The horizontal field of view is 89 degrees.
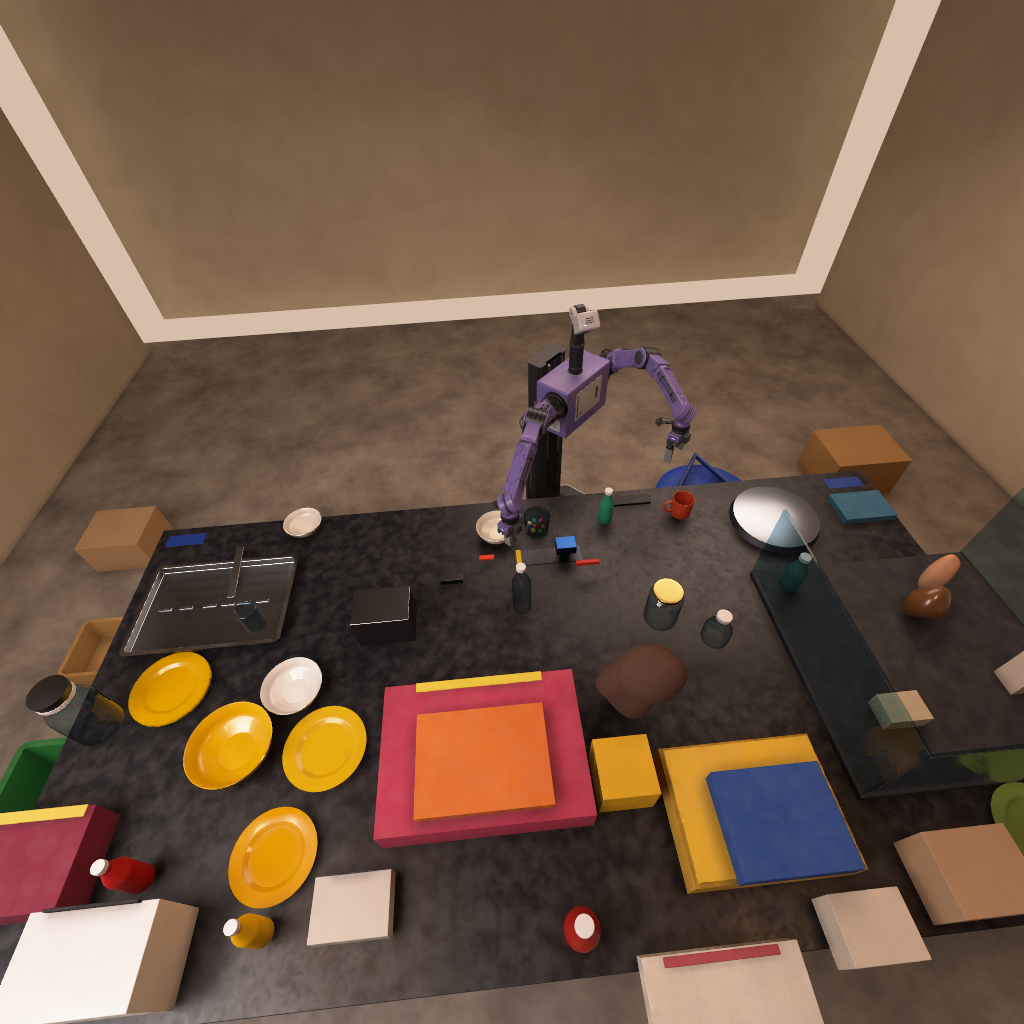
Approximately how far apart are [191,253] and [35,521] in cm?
282.3

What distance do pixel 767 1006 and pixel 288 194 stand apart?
572.9 cm

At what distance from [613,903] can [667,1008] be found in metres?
0.227

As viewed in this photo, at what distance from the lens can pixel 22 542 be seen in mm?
3324

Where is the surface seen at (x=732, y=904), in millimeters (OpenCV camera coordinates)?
(575, 1024, 1366)

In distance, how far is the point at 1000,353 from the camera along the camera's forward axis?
10.858ft

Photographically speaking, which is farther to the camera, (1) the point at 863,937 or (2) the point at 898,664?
(2) the point at 898,664

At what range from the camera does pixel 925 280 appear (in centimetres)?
381.1

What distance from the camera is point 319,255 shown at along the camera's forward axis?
16.235 ft

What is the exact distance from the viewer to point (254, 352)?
4.782 m

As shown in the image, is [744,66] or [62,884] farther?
[744,66]

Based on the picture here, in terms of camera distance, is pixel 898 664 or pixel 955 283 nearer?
pixel 898 664

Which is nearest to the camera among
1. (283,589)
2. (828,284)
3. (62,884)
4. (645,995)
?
(645,995)

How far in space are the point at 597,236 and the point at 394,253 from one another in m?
1.953

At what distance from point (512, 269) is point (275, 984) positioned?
5332 mm

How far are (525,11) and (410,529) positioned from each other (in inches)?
161.09

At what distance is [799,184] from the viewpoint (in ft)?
15.954

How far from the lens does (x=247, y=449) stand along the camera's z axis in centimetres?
386.7

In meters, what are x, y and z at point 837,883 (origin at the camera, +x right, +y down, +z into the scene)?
(0.863, 0.985, 1.389)

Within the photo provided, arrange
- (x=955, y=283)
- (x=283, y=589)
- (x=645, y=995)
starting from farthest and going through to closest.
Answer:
(x=955, y=283) > (x=283, y=589) > (x=645, y=995)

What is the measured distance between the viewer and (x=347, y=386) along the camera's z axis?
4371 mm

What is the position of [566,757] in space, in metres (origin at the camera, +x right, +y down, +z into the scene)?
(0.157, 0.707, 1.508)

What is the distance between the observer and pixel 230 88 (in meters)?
4.006
